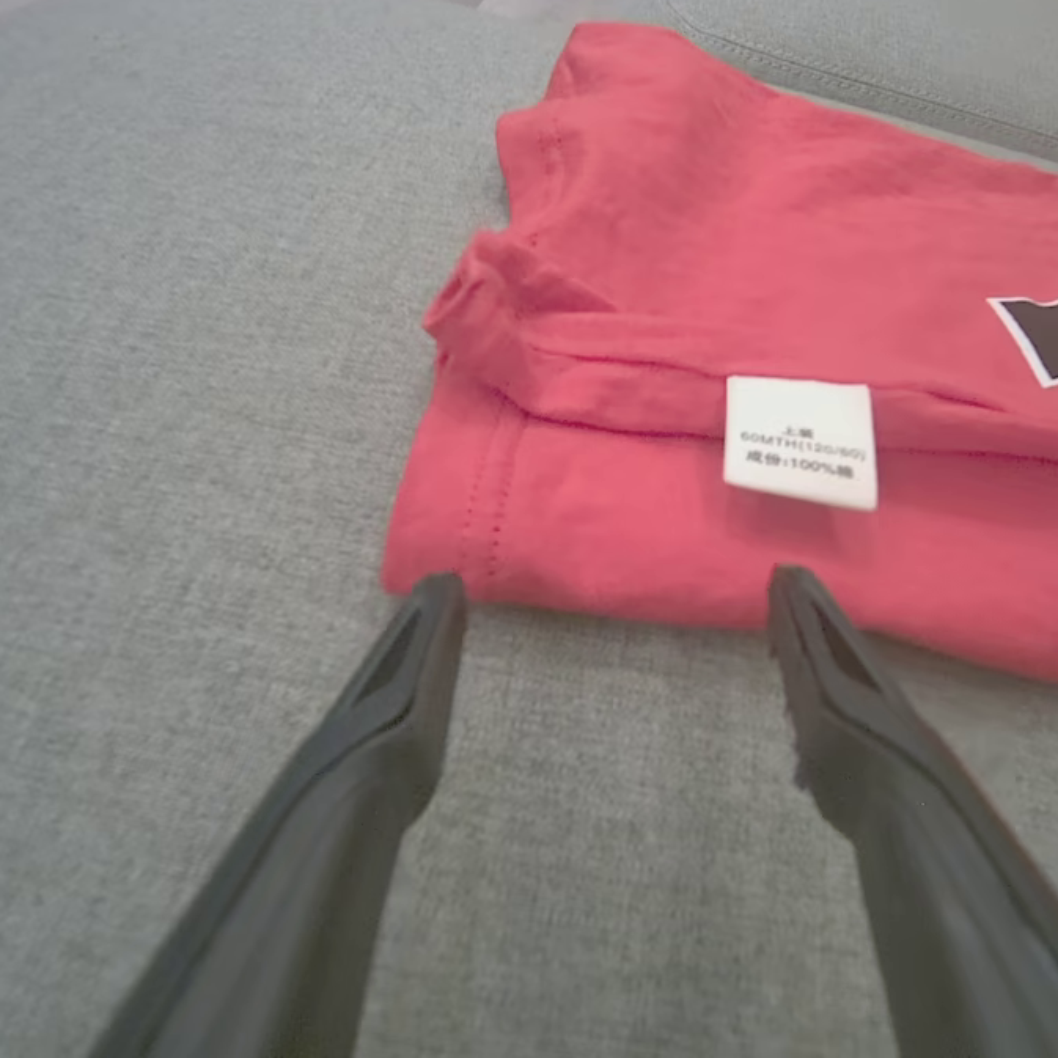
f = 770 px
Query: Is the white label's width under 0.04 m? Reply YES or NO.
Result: YES
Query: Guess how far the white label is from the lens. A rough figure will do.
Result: Approximately 0.14 m
